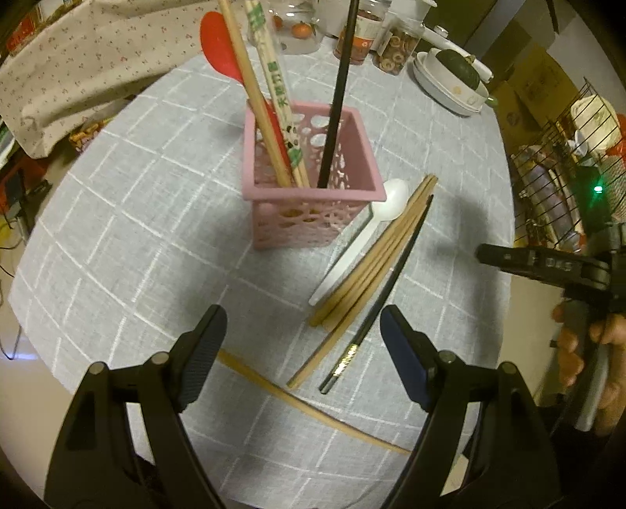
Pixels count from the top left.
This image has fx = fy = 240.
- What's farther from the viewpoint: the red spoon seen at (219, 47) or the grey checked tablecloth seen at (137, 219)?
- The grey checked tablecloth lies farther out.
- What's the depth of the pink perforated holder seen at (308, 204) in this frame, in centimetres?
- Estimated at 12.7 centimetres.
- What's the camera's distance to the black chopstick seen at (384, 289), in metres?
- Roughly 0.218 metres.
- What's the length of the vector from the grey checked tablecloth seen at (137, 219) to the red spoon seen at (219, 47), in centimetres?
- Estimated: 16.9 centimetres.
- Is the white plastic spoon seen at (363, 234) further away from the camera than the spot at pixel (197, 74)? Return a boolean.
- False
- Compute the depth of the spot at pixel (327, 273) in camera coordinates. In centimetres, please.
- Roughly 21.3 centimetres.
